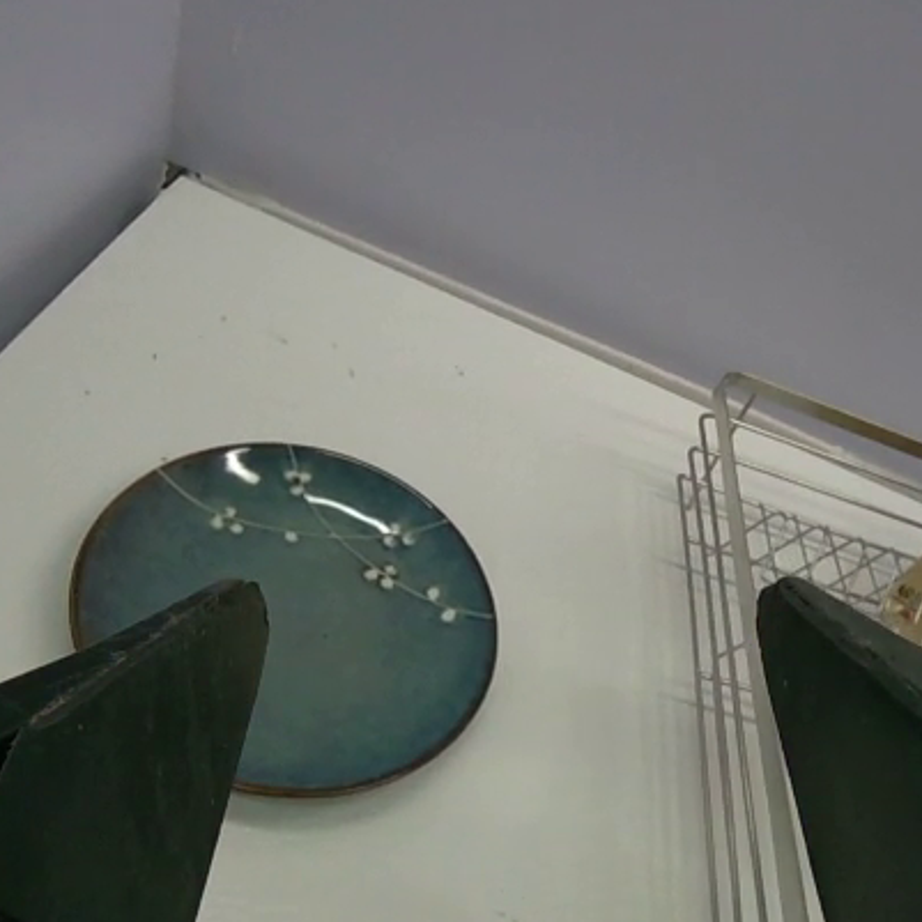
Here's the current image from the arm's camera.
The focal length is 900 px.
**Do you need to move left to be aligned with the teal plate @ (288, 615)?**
yes

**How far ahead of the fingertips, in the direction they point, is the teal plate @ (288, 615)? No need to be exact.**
16 centimeters.

